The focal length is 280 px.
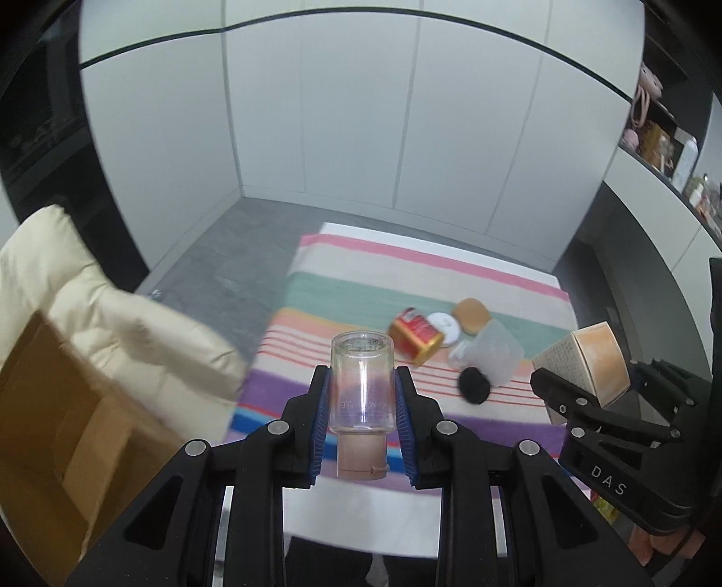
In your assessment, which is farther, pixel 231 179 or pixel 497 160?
pixel 231 179

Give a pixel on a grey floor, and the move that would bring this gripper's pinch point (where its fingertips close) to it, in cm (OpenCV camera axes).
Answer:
(217, 267), offset (-63.1, -20.4, 98.2)

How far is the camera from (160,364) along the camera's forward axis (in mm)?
374

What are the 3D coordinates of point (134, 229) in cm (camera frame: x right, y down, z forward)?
(-90.8, -30.5, 81.5)

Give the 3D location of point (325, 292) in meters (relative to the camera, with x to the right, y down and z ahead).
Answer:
(-0.056, -0.020, 0.450)

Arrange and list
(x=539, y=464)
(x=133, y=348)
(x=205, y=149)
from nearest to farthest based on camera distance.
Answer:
(x=539, y=464) < (x=133, y=348) < (x=205, y=149)

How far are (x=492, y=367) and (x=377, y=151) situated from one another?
1.073 meters

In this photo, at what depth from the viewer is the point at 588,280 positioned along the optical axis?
4.097 ft

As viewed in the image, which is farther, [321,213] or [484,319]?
[321,213]

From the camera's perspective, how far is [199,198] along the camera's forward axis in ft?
3.746

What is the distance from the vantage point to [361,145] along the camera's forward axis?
3.568 ft

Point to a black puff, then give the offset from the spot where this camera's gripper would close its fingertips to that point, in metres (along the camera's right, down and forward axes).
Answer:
(474, 384), offset (0.159, 0.074, 0.217)

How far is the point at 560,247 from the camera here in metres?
1.109

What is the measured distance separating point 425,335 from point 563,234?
1.213 m

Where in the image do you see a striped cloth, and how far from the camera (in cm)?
[361, 289], 46.1 cm

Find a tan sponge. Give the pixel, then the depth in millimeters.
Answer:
[472, 314], 422 millimeters

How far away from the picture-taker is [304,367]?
367 millimetres

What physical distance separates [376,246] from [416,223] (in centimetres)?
88.0

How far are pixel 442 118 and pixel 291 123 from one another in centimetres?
68.2

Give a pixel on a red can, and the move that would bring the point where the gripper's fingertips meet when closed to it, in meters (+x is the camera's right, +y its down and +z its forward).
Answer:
[414,334], offset (0.071, 0.004, 0.221)

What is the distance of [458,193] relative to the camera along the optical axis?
1122 millimetres

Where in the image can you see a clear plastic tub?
(497, 359)

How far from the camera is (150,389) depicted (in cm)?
36.0
